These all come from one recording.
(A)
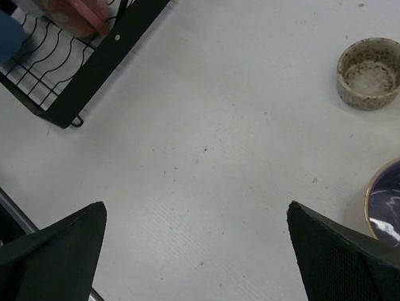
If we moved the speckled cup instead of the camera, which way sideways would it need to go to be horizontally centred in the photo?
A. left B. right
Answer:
A. left
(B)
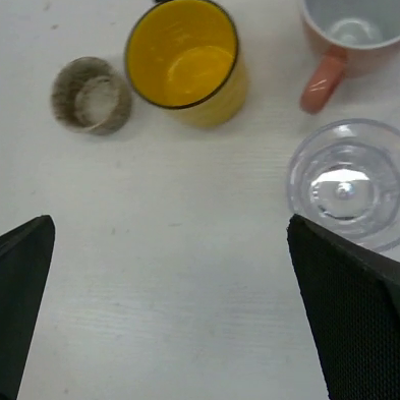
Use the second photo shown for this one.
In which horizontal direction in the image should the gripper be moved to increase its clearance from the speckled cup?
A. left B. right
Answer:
B. right
